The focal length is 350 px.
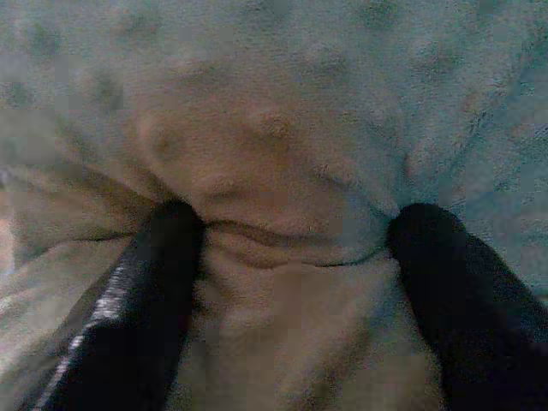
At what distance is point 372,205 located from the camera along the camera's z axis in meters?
0.088

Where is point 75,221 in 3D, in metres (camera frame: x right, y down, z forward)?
(-0.057, 0.004, 0.097)

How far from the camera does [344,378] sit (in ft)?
0.239

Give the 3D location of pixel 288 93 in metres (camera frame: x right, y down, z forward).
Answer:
(0.002, -0.023, 0.069)

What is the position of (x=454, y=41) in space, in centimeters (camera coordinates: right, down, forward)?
(3.5, -3.3, 6.9)

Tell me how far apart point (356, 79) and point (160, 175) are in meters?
0.052

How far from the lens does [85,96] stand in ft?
0.250

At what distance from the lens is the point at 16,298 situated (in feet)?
0.276

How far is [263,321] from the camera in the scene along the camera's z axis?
82 millimetres

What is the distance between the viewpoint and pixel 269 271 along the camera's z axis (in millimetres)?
89

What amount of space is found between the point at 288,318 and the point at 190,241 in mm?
29

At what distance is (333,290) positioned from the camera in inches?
3.29

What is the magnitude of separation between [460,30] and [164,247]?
2.99 inches

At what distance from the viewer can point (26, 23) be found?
69 millimetres

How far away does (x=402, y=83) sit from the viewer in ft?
0.235

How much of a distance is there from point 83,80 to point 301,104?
4.7 cm

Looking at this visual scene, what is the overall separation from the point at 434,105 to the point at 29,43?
8.7cm
